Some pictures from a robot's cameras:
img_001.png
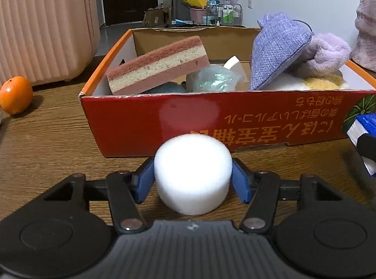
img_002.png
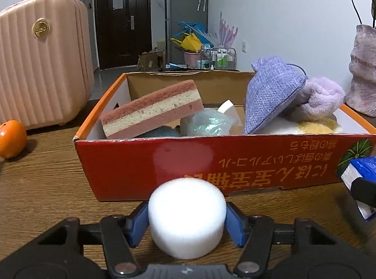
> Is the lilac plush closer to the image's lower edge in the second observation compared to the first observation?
yes
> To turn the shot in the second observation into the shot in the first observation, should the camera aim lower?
yes
